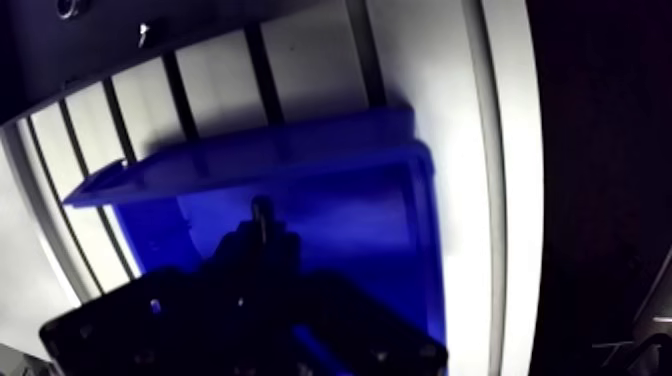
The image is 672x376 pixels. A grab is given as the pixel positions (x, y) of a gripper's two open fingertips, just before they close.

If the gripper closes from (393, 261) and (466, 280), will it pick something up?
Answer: Yes

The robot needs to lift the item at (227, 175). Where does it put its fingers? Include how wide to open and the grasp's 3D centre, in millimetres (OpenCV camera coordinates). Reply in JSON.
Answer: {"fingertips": [[238, 195], [247, 110]], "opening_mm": 36, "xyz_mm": [-35, -17, 145]}

